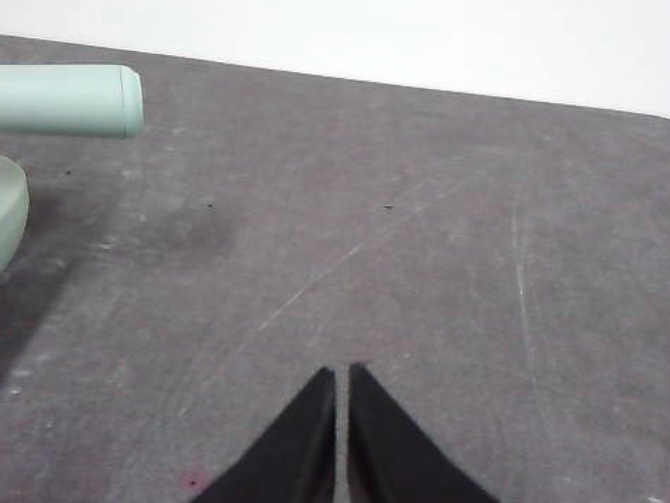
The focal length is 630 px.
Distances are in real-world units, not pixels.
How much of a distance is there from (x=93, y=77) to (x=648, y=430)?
30.3cm

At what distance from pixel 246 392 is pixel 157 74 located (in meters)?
0.45

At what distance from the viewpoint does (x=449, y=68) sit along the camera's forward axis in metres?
0.71

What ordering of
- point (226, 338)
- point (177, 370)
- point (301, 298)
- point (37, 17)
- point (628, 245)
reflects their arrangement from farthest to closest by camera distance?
point (37, 17)
point (628, 245)
point (301, 298)
point (226, 338)
point (177, 370)

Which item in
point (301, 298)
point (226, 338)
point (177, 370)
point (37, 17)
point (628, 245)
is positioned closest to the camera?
point (177, 370)

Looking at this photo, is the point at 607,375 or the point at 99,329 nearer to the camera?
the point at 99,329

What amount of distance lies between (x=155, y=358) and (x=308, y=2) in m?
0.49

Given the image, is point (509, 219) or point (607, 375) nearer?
point (607, 375)

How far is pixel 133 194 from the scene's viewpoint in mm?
434

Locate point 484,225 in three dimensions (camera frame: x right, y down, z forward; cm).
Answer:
(10.9, -1.9, 46.2)

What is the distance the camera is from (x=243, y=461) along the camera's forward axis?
0.286ft

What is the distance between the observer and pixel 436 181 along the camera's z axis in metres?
0.52

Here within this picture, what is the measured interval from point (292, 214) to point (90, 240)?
13.2cm

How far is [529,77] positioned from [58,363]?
1.957 feet

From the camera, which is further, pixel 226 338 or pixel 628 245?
pixel 628 245

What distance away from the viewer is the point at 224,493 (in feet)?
0.26

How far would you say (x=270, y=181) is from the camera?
477mm

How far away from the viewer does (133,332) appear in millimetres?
319

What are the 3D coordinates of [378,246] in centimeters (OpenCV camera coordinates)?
(2.9, -0.3, 42.0)

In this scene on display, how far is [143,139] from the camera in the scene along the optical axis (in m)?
0.51

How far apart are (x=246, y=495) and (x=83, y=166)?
16.73 inches

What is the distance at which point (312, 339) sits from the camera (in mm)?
333

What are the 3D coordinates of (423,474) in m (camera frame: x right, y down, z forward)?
(0.011, 0.029, 0.083)
